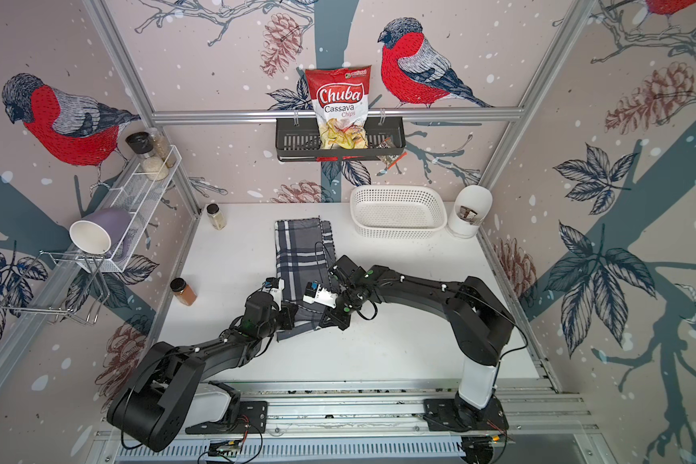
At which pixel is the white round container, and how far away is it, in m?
(471, 205), 1.068 m
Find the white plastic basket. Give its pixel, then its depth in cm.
(376, 211), 121.0 cm
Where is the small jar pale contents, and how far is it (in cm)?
(217, 221), 113.0 cm
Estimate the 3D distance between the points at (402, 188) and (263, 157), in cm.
57.0
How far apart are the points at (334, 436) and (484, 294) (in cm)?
51.6
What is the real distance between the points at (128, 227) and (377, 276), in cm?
59.5
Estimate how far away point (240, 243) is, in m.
1.119
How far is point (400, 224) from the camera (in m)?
1.167
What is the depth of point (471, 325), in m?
0.483
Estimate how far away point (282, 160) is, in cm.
93.2
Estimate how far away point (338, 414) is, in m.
0.764
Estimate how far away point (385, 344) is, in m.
0.873
